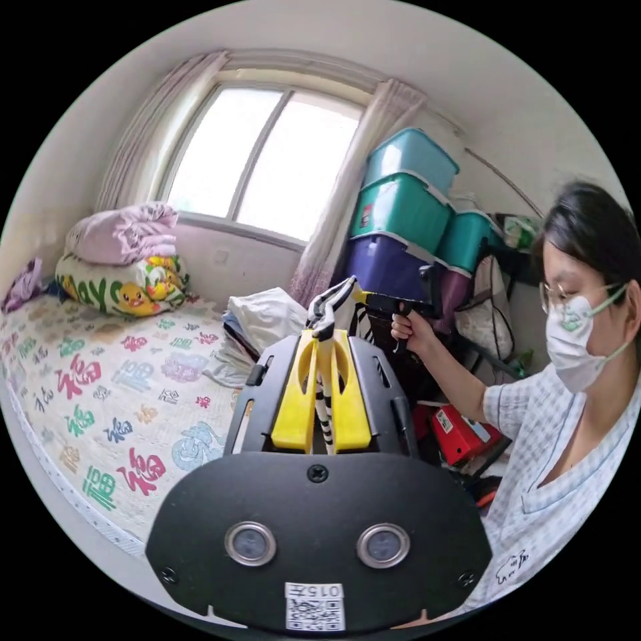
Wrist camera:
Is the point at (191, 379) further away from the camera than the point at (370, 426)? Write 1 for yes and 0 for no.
1
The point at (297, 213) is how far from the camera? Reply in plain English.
The estimated depth of the point at (297, 213) from the camera is 133.1 centimetres.
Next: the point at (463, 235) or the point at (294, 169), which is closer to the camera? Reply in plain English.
Comparing the point at (463, 235) and the point at (294, 169), the smaller distance from the camera belongs to the point at (463, 235).
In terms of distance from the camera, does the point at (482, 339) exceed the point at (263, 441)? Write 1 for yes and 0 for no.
1
